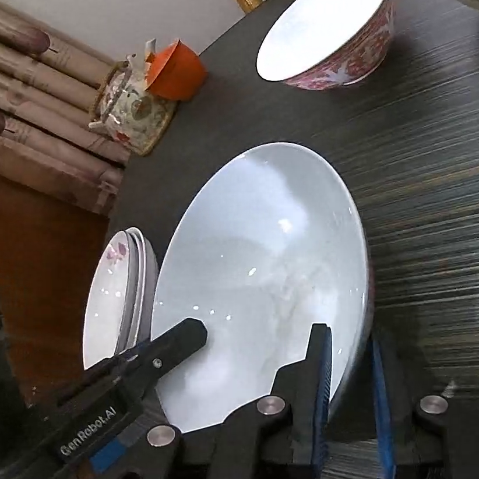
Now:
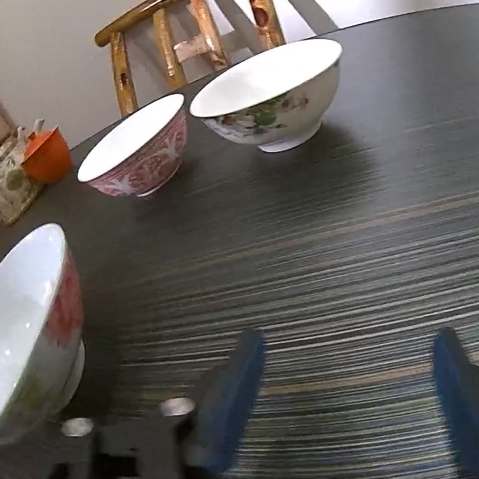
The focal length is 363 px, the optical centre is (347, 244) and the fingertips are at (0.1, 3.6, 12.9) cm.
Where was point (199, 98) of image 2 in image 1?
out of view
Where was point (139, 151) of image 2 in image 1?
[361, 31]
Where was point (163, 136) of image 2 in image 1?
[383, 11]
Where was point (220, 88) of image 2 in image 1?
out of view
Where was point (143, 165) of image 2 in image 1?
[365, 47]
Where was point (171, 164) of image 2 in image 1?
[388, 43]
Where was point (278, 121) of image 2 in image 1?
out of view
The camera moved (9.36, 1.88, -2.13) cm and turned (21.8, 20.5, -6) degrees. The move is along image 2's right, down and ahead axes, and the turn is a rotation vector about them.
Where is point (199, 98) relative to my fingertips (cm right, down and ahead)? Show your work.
Match in image 1: out of view, so can't triangulate
Estimated depth: about 23.5 cm
Right of the camera: about -11.0 cm
Down from the camera: about -10.8 cm
Offset = (right, down, depth) - fingertips = (-11.0, -10.8, 23.5) - (0.1, 3.6, 12.9) = (-11.1, -14.4, 10.6) cm
If I closed now, would that point be between the fingertips? no
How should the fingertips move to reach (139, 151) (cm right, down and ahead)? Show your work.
Match in image 1: (361, 31)
Lens distortion: too large to triangulate
Estimated depth: about 21.7 cm
Right of the camera: about -14.6 cm
Down from the camera: about -6.5 cm
Offset = (right, down, depth) - fingertips = (-14.6, -6.5, 21.7) - (0.1, 3.6, 12.9) = (-14.7, -10.1, 8.8) cm
If I closed now, would that point be between the fingertips? no
